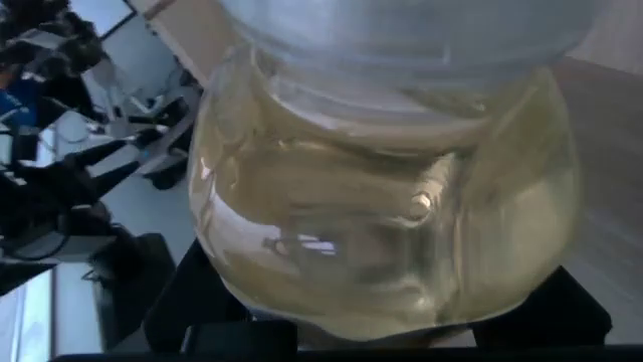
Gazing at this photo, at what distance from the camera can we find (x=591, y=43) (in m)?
0.500

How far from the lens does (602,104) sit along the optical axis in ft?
1.560

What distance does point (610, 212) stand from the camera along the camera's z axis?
14.93 inches

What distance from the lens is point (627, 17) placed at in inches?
17.19

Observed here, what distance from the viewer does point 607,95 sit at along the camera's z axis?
1.579ft

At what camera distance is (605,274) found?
13.55 inches

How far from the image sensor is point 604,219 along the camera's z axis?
378 mm

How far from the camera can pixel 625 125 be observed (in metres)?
0.441

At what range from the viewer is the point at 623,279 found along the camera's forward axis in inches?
13.16
